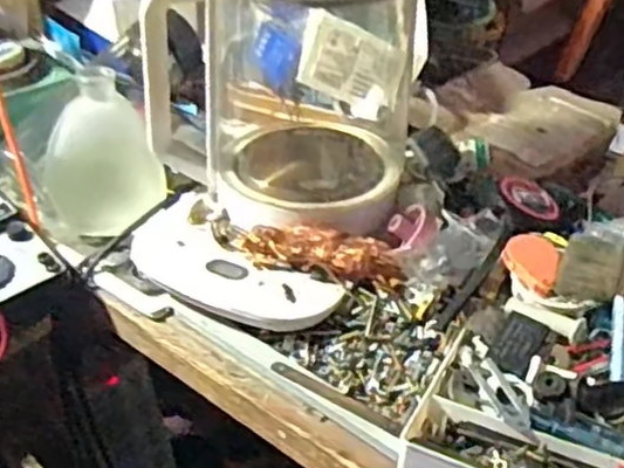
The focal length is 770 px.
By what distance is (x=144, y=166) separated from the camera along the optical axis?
2.085ft

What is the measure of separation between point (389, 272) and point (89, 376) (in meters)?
0.279

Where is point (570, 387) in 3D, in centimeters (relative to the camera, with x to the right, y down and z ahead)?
(14.8, 9.1, 44.7)

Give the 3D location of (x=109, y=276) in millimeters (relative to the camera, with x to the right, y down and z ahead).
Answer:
(-160, 36, 596)

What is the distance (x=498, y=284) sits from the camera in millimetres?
536

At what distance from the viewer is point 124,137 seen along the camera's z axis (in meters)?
0.623

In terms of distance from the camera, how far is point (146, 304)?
0.570 m

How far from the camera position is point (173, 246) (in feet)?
1.866

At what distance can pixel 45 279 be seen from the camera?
0.566m

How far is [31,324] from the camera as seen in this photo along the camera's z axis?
0.572 metres

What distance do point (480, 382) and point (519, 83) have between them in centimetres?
41.2

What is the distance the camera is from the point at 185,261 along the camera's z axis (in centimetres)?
56.0

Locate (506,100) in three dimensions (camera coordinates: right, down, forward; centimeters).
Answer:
(17.7, -11.9, 75.5)

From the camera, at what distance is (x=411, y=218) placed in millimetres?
569

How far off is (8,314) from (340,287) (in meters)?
0.242

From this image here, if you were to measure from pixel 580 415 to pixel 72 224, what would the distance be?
417 mm
